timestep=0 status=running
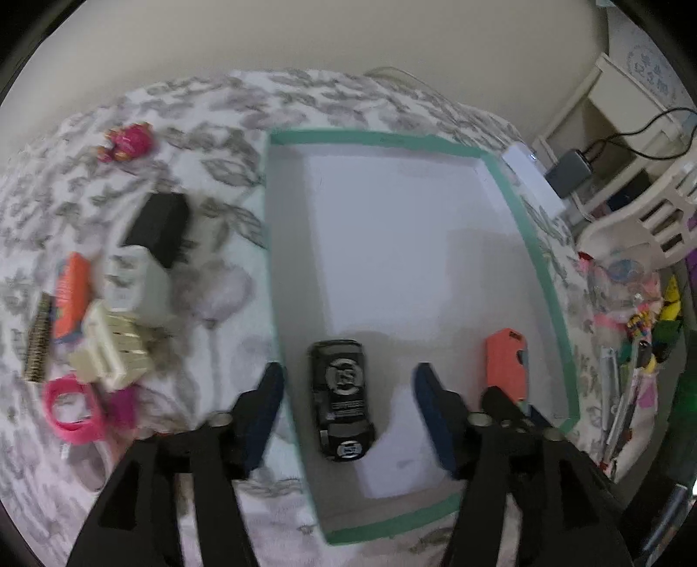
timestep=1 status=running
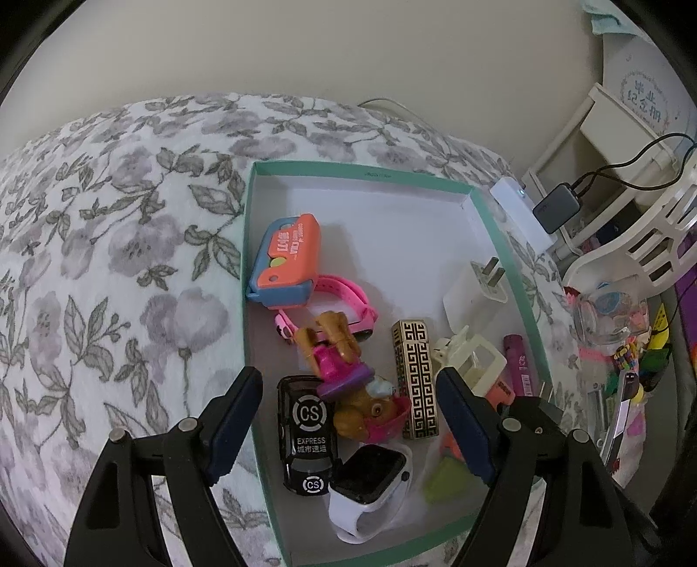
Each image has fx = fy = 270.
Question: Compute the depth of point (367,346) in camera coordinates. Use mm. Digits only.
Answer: 183

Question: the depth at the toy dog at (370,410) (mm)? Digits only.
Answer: 132

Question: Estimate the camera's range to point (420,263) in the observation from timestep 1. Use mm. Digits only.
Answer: 225

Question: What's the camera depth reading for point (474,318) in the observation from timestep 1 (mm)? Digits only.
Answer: 175

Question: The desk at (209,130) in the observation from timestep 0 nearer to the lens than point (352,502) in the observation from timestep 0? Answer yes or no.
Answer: No.

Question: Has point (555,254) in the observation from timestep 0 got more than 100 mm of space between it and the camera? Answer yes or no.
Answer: Yes.

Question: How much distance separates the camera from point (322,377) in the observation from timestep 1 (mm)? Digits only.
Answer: 123

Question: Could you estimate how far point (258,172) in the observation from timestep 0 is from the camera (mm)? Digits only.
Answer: 209

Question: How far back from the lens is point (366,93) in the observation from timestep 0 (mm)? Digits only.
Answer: 280

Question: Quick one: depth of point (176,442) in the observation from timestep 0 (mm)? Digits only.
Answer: 62

